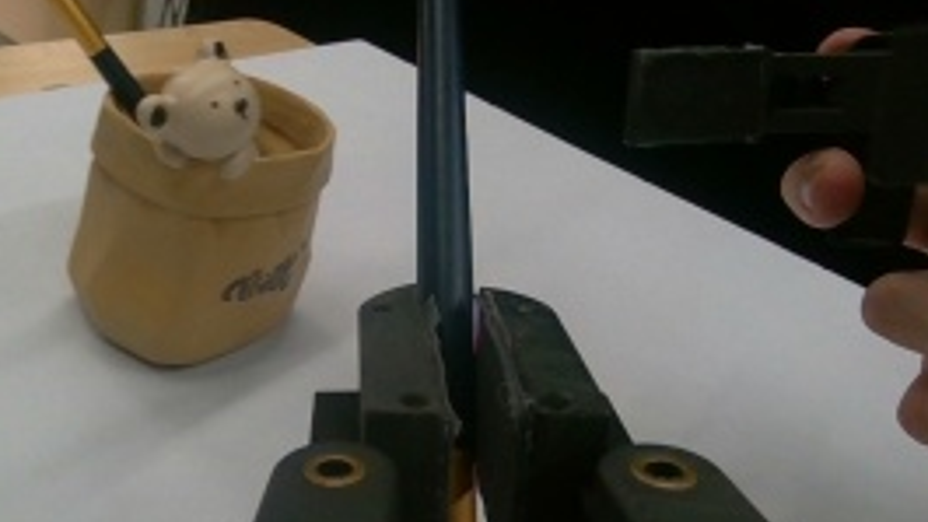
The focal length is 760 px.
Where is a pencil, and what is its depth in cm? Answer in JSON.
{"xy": [110, 57], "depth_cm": 22.7}
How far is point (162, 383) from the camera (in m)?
0.254
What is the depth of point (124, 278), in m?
0.241
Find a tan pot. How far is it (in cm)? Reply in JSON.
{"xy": [190, 250], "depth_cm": 23.2}
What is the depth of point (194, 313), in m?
0.244
